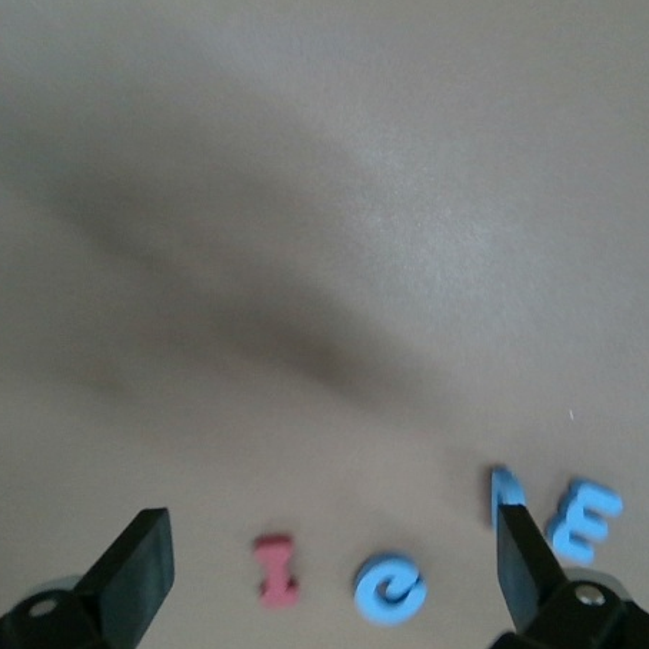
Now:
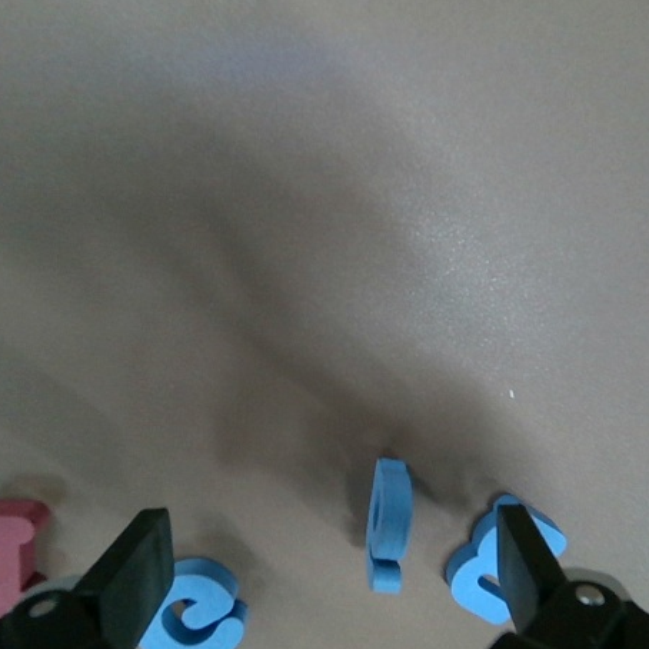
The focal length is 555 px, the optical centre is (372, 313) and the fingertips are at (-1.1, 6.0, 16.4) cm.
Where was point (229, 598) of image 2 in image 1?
[414, 573]
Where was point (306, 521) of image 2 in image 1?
[453, 516]
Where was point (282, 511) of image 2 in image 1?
[438, 513]
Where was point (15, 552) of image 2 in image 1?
[280, 567]
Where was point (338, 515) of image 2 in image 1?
[473, 510]
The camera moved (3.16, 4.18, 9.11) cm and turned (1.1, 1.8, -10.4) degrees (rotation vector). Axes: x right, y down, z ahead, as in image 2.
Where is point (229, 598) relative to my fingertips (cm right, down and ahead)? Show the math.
In image 1: (414, 573)
Lens distortion: small
Without the rotation = (414, 573) rotated by (-1.1, -1.8, 10.4) degrees = (348, 588)
Disparity in x = 348 - 229 = 119 px
Pixels from centre = 348 - 372 = -24 px
Depth = (focal length · move right - pixels from centre · move ahead) / disparity = (555 · 3.16 - (-24) · 9.11) / 119 = (1753.8 - (-218.64)) / 119 = 1972.44 / 119 = 16.6 cm
Right of the camera = (x - centre x) · depth / focal length = (229 - 372) · 16.6 / 555 = -4.3 cm
Down from the camera = (y - centre y) · depth / focal length = (598 - 313) · 16.6 / 555 = 8.5 cm
Offset = (right, down, depth) - fingertips = (-4.3, 8.5, 16.6) - (-1.1, 6.0, 16.4) = (-3.2, 2.5, 0.2) cm
Is that point where the fingertips would close? no
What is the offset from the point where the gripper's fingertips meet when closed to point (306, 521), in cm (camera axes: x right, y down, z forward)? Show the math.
In image 1: (453, 516)
Lens distortion: small
Without the rotation = (453, 516) rotated by (-1.1, -1.8, 10.4) degrees = (397, 537)
Disparity in x = 397 - 306 = 91 px
Pixels from centre = 397 - 372 = 25 px
Depth = (focal length · move right - pixels from centre · move ahead) / disparity = (555 · 3.16 - 25 · 9.11) / 91 = (1753.8 - 227.75) / 91 = 1526.05 / 91 = 16.8 cm
Right of the camera = (x - centre x) · depth / focal length = (306 - 372) · 16.8 / 555 = -2.0 cm
Down from the camera = (y - centre y) · depth / focal length = (521 - 313) · 16.8 / 555 = 6.3 cm
Offset = (right, down, depth) - fingertips = (-2.0, 6.3, 16.8) - (-1.1, 6.0, 16.4) = (-0.9, 0.3, 0.4) cm
Is that point where the fingertips would close? yes
